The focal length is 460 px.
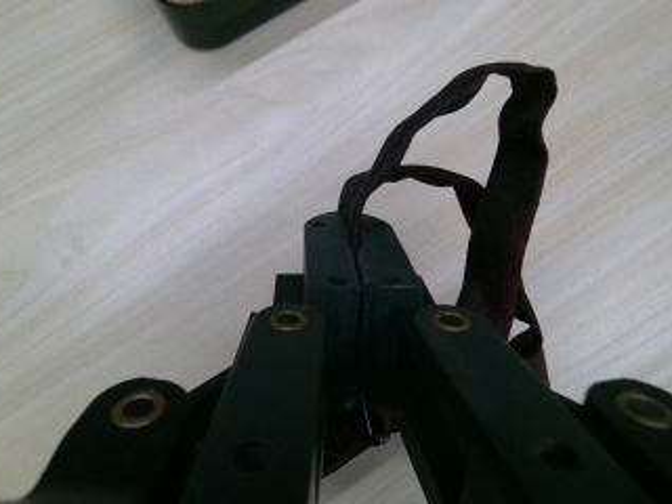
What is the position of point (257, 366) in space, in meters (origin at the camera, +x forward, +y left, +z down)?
(0.065, 0.011, 0.017)

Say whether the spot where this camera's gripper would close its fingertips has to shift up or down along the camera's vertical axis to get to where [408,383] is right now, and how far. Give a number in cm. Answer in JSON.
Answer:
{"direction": "down", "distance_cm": 2.2}

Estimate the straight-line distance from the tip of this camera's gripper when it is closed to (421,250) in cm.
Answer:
8.1

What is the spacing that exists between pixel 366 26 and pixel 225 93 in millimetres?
70

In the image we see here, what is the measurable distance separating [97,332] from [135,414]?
139 millimetres

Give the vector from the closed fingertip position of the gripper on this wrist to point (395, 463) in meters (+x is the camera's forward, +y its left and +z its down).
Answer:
(0.060, -0.018, 0.077)

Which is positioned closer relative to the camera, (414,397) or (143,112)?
(414,397)

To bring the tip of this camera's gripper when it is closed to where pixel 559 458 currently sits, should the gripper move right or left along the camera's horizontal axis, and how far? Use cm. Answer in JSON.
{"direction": "right", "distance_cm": 2.2}

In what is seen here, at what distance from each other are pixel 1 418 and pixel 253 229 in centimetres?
12.7

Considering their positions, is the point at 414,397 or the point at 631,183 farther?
the point at 631,183

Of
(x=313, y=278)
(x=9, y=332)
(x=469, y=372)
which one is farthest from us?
(x=9, y=332)

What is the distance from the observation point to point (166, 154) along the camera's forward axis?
19.4 centimetres

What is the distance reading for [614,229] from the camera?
18.8 centimetres

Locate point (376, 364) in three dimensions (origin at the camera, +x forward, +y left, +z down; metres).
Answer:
(0.089, -0.008, 0.022)

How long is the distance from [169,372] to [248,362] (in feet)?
0.421

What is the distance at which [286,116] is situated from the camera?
0.645 feet

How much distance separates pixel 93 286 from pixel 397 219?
12.9cm

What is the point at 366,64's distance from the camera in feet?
0.658

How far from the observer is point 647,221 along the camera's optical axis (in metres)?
0.189

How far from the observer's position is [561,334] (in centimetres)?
18.1

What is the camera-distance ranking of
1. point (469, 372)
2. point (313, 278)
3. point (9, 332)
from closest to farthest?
point (469, 372) → point (313, 278) → point (9, 332)

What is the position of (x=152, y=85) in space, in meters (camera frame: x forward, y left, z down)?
(0.200, 0.083, -0.075)

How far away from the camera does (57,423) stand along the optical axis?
6.89 inches

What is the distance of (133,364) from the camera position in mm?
179

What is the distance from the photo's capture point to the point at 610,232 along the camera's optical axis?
0.188 metres

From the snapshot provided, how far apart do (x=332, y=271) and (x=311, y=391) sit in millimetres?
35

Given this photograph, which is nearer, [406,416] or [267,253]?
[406,416]
